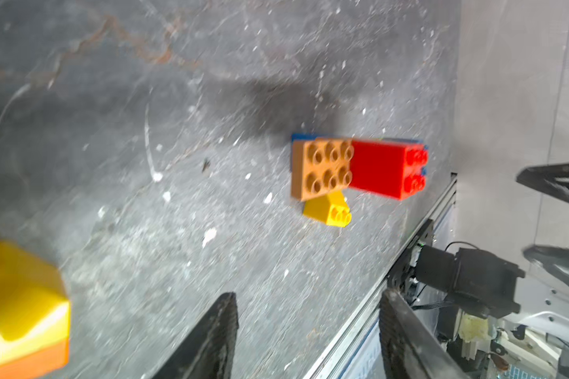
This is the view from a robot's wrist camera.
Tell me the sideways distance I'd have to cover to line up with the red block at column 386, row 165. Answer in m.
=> Just about 0.049m to the right.
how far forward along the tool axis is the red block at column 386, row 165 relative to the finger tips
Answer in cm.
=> About 8.2cm, forward only.
